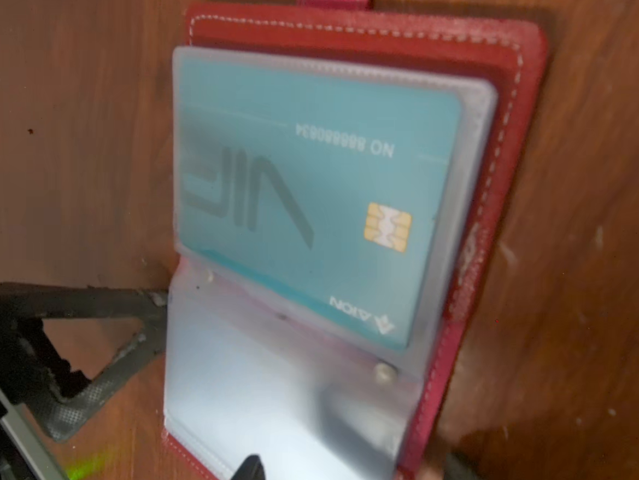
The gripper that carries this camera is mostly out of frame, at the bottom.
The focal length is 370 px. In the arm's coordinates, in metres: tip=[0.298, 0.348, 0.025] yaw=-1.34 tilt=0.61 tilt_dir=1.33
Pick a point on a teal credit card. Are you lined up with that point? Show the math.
Teal credit card: at (312, 157)
Going straight down, the gripper lands at: (361, 463)
Offset right in the image ≈ -0.014 m
Offset up in the image ≈ 0.074 m
Image right, in the arm's axes = (cos(yaw), sin(yaw)) = (cos(-1.34), sin(-1.34)) = (0.229, -0.973)
Image up, in the arm's axes = (-sin(yaw), cos(yaw)) = (0.973, 0.229)
Move = offset right * image right + offset up * image up = -0.014 * (0.229, -0.973) + 0.074 * (0.973, 0.229) = (0.069, 0.031) m
Goal = tip + move = (0.298, 0.348) + (0.069, 0.031) = (0.367, 0.379) m
Distance to move = sqrt(0.069^2 + 0.031^2) = 0.076 m
Lined up (within 0.02 m)? 0.076 >= 0.02, so no
